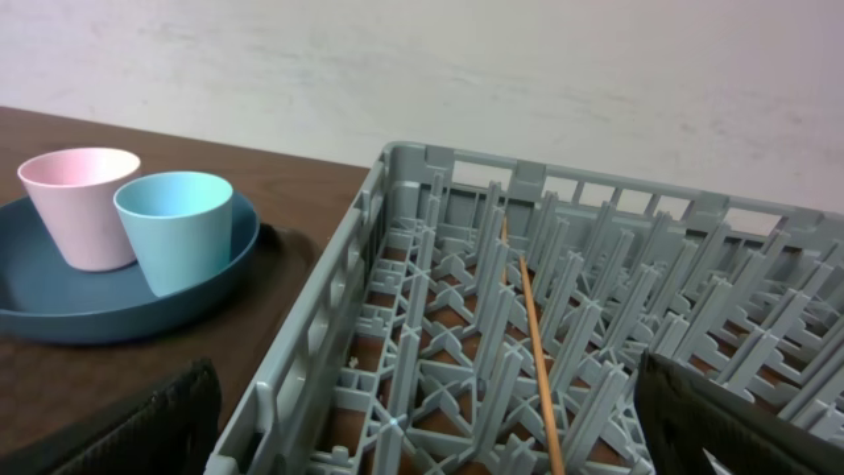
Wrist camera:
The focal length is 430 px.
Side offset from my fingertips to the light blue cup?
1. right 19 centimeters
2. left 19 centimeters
2
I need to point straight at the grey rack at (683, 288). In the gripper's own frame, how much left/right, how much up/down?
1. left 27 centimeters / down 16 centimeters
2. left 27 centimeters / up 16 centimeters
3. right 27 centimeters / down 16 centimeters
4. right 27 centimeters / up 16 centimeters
3
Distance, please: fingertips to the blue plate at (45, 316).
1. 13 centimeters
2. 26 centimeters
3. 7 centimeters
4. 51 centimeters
2
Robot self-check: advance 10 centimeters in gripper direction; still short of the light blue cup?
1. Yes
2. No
1
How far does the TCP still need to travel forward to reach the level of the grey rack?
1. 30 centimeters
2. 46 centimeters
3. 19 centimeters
1
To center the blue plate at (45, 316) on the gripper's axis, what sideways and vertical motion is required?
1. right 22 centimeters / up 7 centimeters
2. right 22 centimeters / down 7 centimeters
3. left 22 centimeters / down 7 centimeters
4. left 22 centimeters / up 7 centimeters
3
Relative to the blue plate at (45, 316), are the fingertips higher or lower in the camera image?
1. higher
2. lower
2
